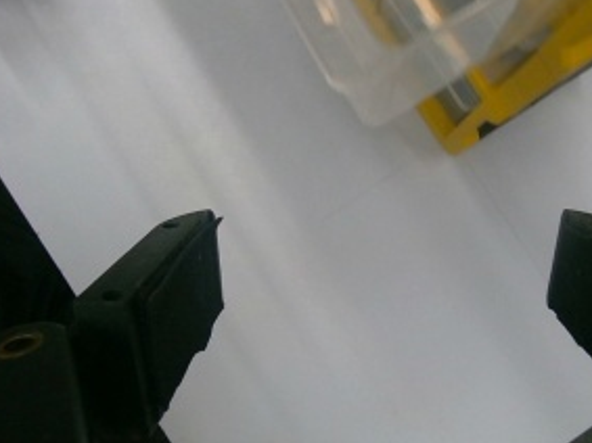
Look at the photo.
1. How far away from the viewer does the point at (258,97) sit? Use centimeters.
40.5 cm
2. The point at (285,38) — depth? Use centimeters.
40.6 cm
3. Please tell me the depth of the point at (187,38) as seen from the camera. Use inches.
16.3 in
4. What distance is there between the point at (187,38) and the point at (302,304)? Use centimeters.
25.3 cm
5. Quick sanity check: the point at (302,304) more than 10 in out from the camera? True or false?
true
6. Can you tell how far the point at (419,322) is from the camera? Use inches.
15.1 in
